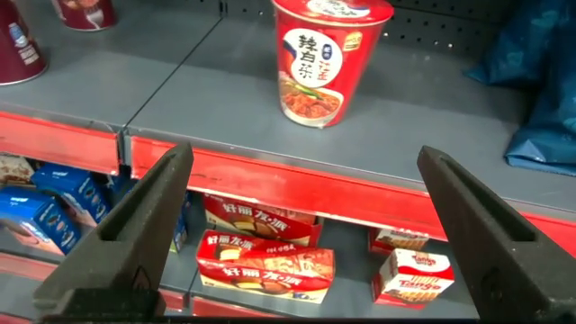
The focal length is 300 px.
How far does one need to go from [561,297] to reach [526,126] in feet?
1.068

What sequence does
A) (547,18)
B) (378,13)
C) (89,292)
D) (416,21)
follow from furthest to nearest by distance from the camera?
(416,21) > (547,18) > (378,13) > (89,292)

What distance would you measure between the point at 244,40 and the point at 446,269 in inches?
20.62

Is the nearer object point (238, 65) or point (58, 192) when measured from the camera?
point (238, 65)

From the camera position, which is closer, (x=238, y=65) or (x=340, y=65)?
(x=340, y=65)

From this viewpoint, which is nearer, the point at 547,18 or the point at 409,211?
the point at 409,211

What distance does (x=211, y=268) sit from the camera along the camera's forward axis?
1.828 feet

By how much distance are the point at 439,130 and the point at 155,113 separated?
0.976 feet

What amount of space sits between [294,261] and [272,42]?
0.378m

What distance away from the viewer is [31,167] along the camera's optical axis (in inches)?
24.85

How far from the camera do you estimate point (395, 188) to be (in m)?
0.262

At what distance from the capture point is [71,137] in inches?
10.63

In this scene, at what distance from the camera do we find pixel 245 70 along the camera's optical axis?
36.0 centimetres

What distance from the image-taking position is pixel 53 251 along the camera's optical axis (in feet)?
1.995

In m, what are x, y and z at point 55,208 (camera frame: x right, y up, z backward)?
(-0.451, -0.090, -0.568)

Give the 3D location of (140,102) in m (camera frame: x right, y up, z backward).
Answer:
(-0.150, 0.061, -0.300)

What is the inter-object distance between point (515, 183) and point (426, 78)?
182 mm

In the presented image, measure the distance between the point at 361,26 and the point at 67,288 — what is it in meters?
0.224

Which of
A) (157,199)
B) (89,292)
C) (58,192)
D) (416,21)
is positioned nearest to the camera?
(89,292)

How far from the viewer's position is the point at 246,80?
34.5 cm

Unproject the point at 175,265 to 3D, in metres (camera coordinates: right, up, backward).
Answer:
(-0.243, -0.224, -0.637)

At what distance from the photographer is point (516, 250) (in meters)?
0.073

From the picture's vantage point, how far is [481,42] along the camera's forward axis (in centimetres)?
45.3
